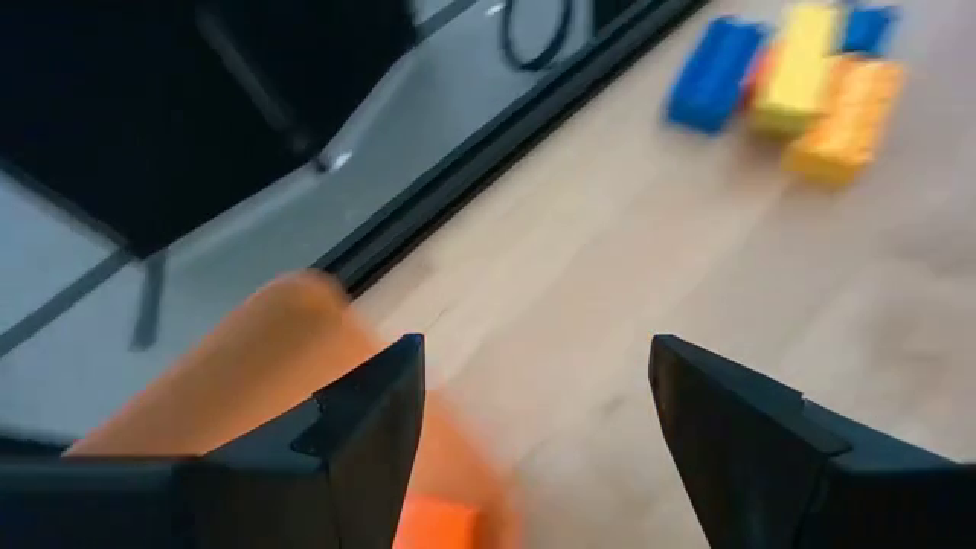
**Question:** Which way, up or down in the wrist camera picture, should the jaws move so they point straight at the small orange block at <435, 525>?
**Answer:** down

**Question:** Estimate how far the small orange block at <435, 525> sits to the left or right of the gripper tips. A rough figure will do.
**Answer:** left by 32 millimetres

**Question:** how far left or right do the fingers have to go to be in line with the orange tray at <229, 404>
A rough figure will do.
**Answer:** left by 125 millimetres

**Question:** Should the arm shift up or down, in the image from its camera, to be aimed at the orange tray at <229, 404>?
**Answer:** down

